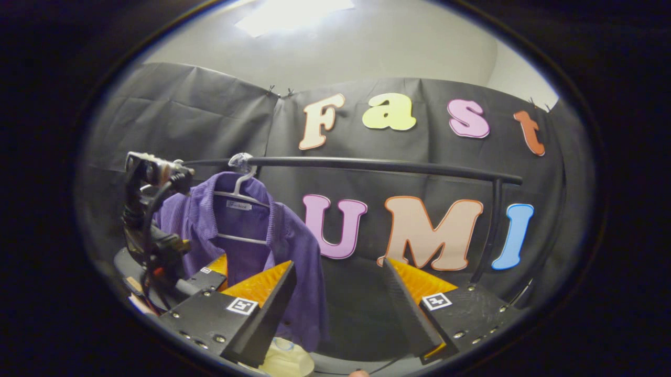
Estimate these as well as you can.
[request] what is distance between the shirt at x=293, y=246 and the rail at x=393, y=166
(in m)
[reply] around 0.273 m
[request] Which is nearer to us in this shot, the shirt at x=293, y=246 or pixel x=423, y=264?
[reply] the shirt at x=293, y=246
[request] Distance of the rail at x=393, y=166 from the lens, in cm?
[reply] around 21.9 cm
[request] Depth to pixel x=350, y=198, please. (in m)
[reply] around 0.648 m
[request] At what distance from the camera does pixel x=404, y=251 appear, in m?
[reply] around 0.523 m
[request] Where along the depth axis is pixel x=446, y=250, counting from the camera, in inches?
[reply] around 17.9 in
